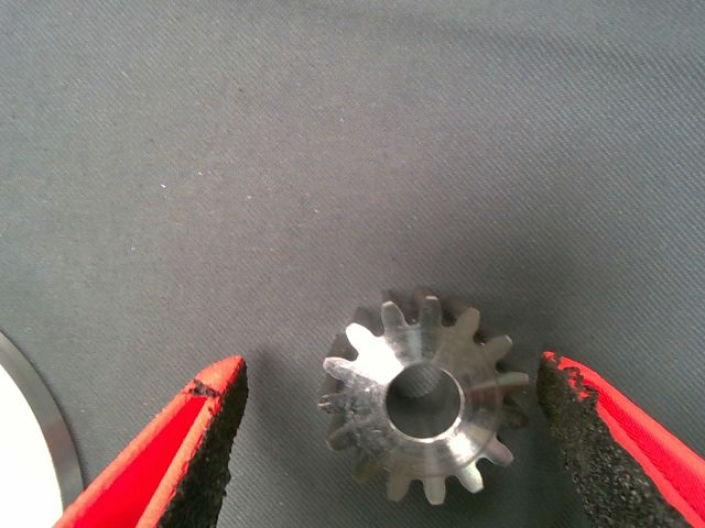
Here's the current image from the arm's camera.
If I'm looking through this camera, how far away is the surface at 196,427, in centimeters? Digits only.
6.9
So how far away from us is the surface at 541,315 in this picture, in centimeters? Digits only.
10.7
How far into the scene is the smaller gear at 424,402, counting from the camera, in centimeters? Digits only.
10.0
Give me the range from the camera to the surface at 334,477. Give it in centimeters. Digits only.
11.0
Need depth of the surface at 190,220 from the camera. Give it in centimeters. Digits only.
10.9
